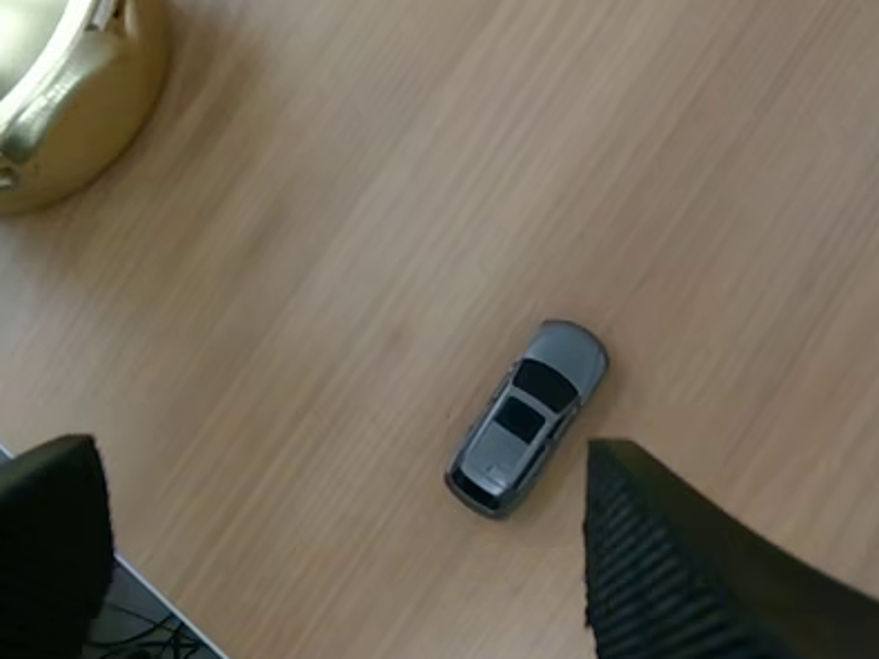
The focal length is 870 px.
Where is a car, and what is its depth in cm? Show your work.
Location: (499, 459)
Opposite edges: (468, 507), (585, 331)
Size in pixels = √((585 - 468)² + (507 - 331)²) = 211 px
Physical size ≈ 6.7 cm
Depth = focal length × physical size / size in pixels = 870 × 6.7 / 211 = 27.6 cm
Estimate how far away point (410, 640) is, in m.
0.277
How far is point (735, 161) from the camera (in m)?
0.301
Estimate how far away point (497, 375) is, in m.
0.297
